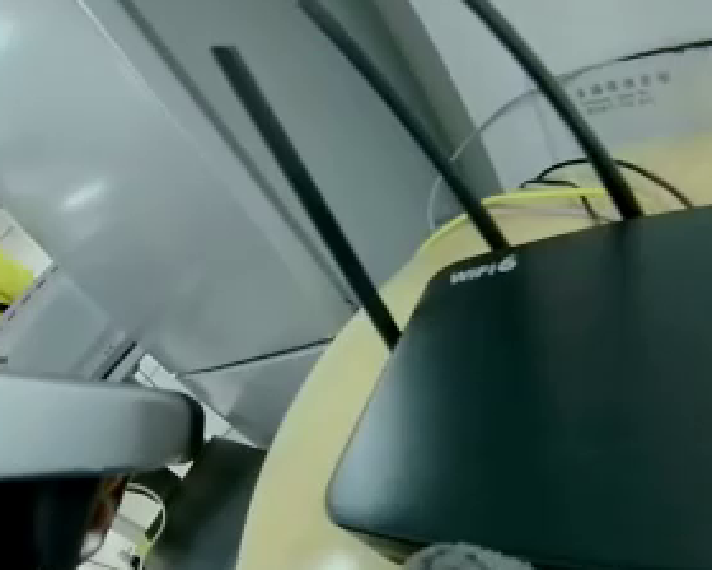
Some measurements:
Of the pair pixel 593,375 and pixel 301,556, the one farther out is pixel 301,556.
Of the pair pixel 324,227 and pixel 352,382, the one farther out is pixel 352,382.
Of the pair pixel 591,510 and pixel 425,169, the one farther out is pixel 425,169.
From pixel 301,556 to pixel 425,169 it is 0.668 m.
